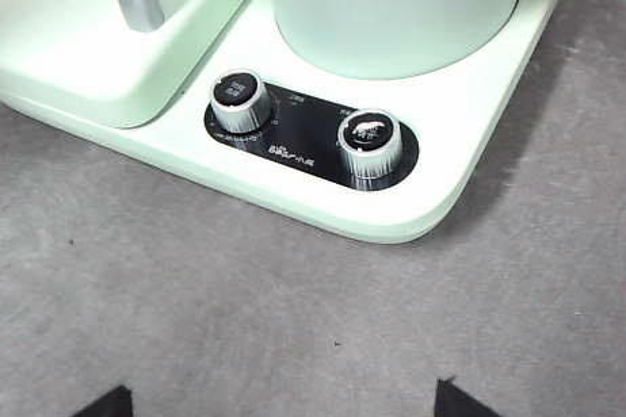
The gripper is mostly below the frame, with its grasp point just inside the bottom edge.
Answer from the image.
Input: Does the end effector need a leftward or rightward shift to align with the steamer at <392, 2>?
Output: Right.
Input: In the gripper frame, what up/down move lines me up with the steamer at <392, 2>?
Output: Up by 8 cm.
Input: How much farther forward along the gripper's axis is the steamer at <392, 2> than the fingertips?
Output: About 24 cm.
